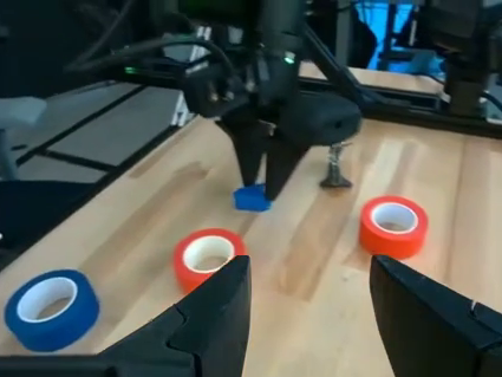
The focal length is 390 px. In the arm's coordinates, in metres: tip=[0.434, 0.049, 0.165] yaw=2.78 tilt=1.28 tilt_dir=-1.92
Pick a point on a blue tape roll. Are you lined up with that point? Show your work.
Blue tape roll: pixel (50, 332)
Going straight down, the gripper lands: below the picture
Gap right in the picture: about -0.188 m
Gap up in the picture: about 0.089 m
Picture right, in the arm's axes = (cos(yaw), sin(yaw)) = (cos(2.78), sin(2.78)) = (-0.935, 0.354)
Picture up, in the arm's axes = (-sin(yaw), cos(yaw)) = (-0.354, -0.935)
Move = gap right * picture right + gap up * picture up = -0.188 * (-0.935, 0.354) + 0.089 * (-0.354, -0.935) = (0.144, -0.150) m
Target = tip + move = (0.434, 0.049) + (0.144, -0.150) = (0.578, -0.101) m
Distance to move = sqrt(0.144^2 + (-0.150)^2) = 0.208 m
Lined up (within 0.02 m)? 0.208 >= 0.02, so no
